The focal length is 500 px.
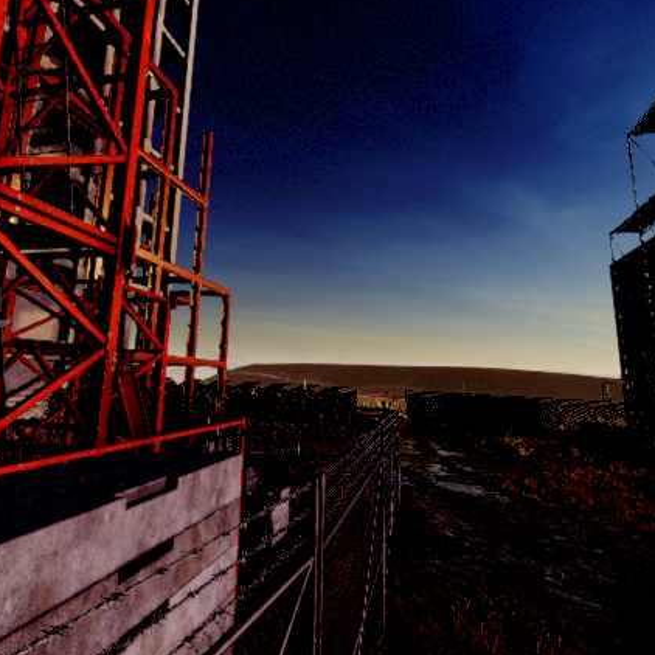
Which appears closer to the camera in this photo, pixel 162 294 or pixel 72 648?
pixel 72 648

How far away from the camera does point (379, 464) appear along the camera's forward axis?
22.3ft

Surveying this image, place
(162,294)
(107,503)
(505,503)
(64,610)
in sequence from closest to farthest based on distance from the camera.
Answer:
(64,610) < (107,503) < (505,503) < (162,294)

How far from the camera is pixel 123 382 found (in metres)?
5.91

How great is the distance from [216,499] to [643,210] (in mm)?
27205

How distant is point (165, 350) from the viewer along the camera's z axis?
11.1 meters

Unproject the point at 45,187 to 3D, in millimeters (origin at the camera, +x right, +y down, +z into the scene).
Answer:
(-13370, -6614, 21271)

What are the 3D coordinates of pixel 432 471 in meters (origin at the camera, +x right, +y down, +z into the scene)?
(3.82, 5.36, 20.84)

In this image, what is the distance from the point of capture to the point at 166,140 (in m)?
20.6

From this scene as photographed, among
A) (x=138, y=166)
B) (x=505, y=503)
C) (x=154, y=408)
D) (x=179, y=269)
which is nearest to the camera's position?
(x=154, y=408)

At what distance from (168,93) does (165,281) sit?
9100mm

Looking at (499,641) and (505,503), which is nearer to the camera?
(499,641)

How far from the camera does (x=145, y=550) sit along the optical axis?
4232 millimetres

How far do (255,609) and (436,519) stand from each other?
11.9 meters

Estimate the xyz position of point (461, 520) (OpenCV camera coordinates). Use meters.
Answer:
(3.26, 4.79, 14.03)

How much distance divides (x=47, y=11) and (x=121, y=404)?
4470 mm

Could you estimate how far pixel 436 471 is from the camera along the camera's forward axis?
68.6 feet

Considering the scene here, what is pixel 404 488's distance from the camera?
17.0 meters

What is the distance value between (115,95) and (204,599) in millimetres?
17340

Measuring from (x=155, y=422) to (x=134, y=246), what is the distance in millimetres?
6067

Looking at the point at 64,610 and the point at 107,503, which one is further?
the point at 107,503

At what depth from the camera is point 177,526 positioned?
4.79m

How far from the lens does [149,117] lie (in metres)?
25.5
